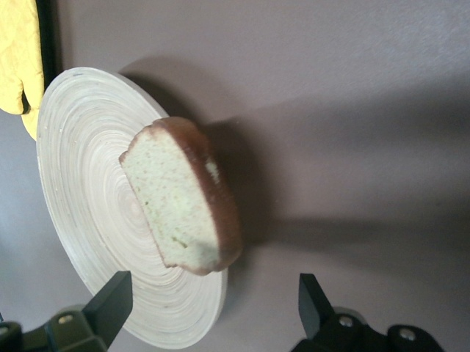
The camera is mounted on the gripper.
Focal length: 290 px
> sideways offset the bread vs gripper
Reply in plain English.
Best guess: 2.5cm to the left.
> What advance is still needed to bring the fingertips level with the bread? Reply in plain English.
About 3.1cm.
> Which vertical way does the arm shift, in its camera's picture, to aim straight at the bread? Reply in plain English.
Head up to aim at the bread.
